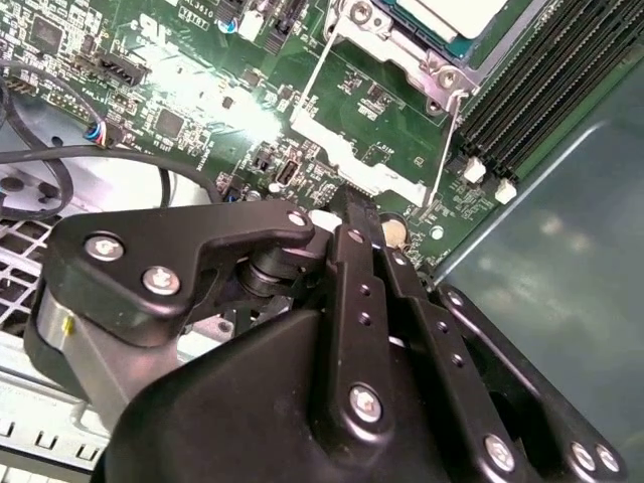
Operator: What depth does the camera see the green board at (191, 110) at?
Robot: About 185mm.
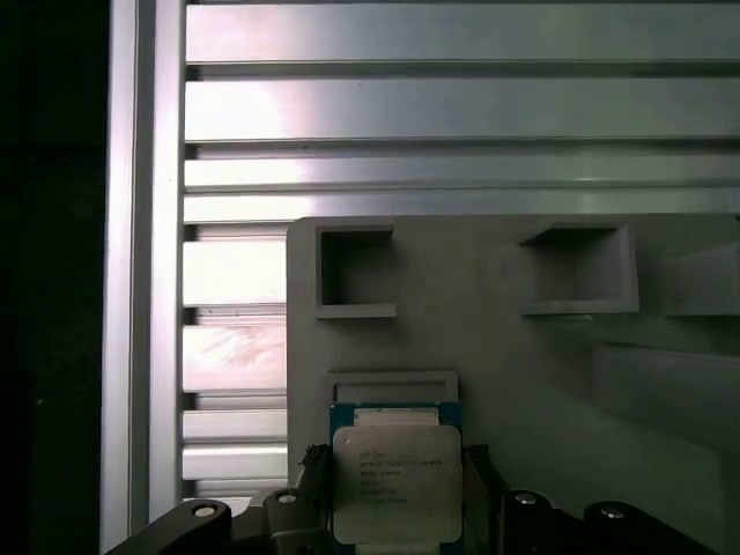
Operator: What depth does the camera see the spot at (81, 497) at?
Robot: About 1023mm.
